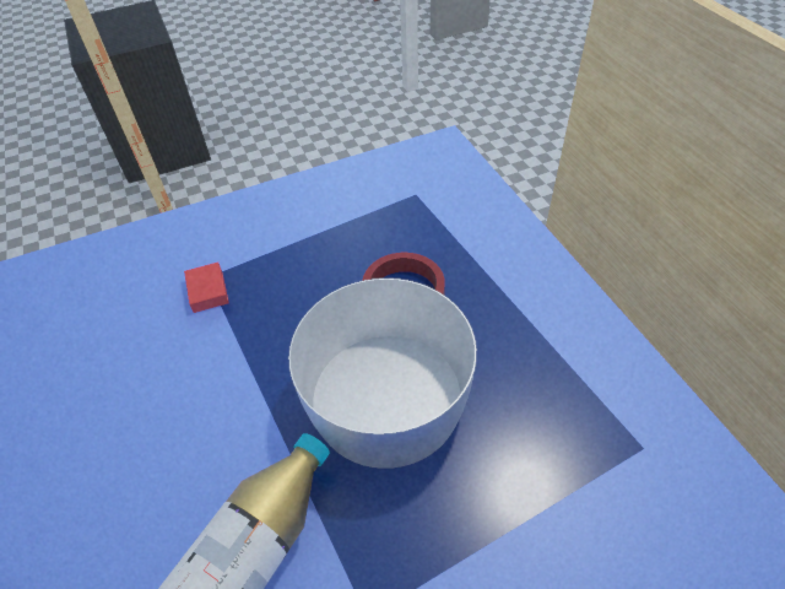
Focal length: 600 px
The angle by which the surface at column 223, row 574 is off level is 24°.
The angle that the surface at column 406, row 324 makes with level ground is 81°.
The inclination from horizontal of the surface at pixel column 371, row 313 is 83°.
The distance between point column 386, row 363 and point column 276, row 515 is 205 mm.
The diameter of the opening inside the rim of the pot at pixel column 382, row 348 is 167 mm.
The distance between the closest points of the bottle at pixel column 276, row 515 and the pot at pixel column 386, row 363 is 7 mm.
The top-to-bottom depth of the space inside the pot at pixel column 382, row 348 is 84 mm.
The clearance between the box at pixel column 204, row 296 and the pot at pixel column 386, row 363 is 147 mm.
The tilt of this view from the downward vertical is 40°.
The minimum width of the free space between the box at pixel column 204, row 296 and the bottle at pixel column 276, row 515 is 219 mm.
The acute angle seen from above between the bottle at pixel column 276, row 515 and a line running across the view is 59°.
